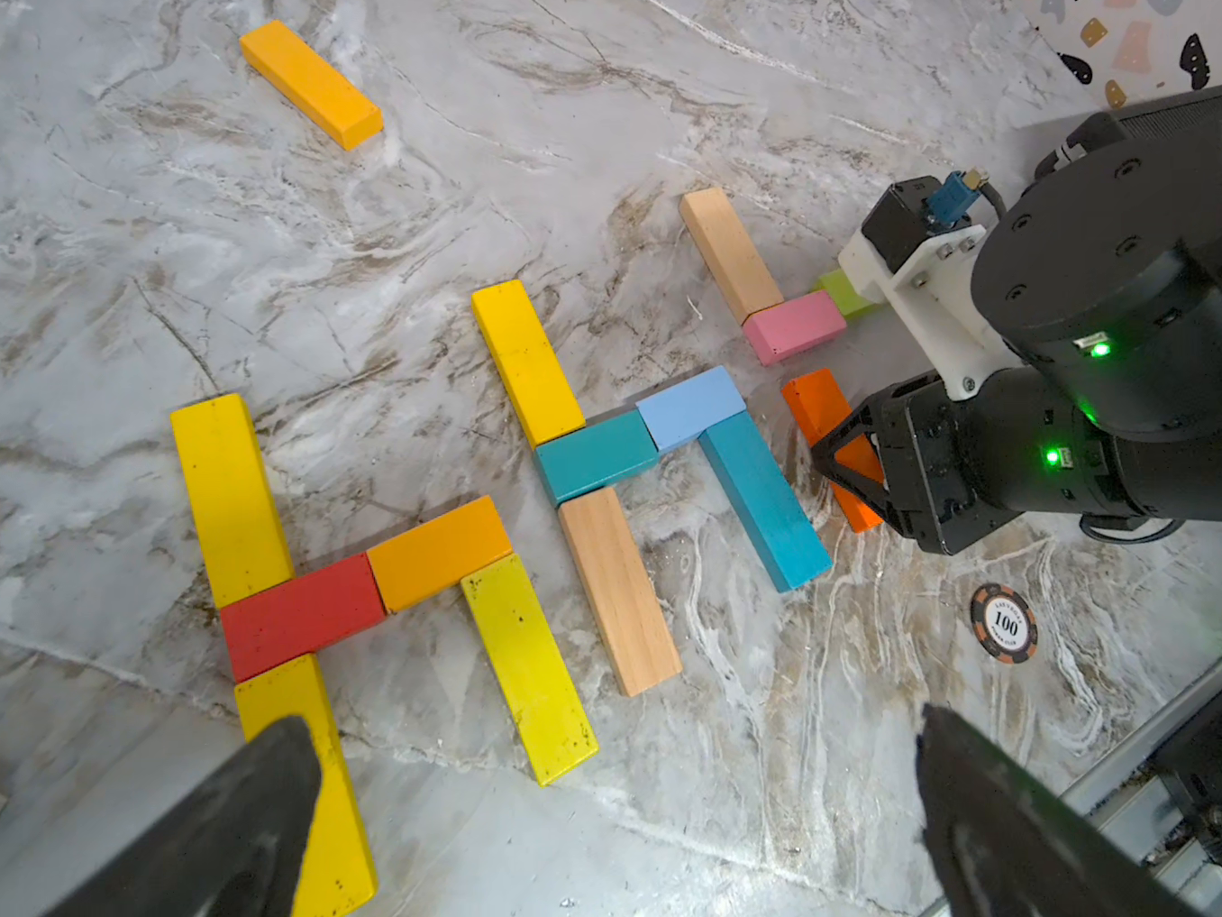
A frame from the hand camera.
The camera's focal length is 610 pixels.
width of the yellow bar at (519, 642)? Roughly 28 millimetres.
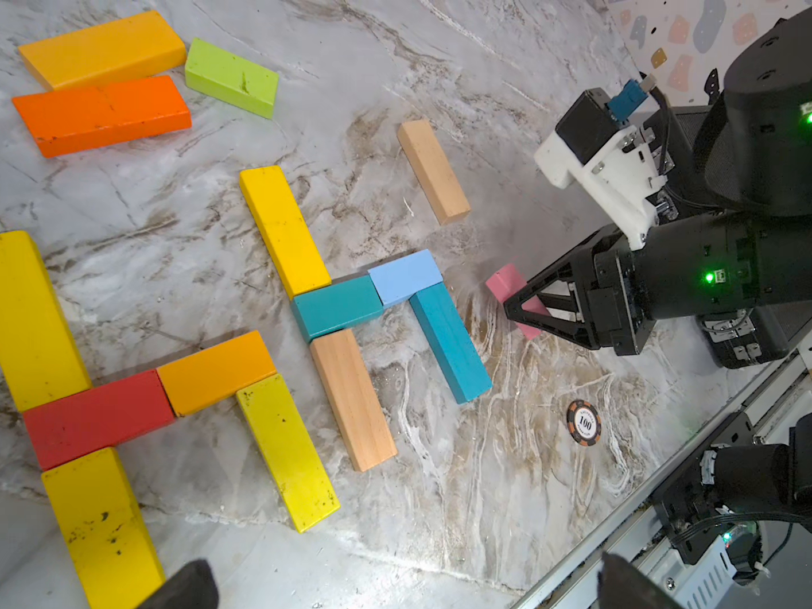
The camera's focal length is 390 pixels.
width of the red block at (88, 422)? Roughly 30 millimetres.
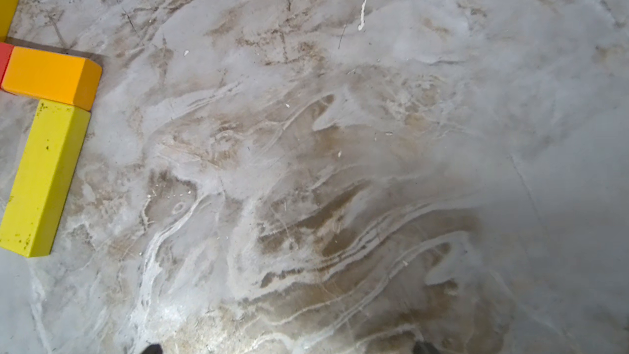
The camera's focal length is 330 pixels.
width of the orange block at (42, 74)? Roughly 29 millimetres.
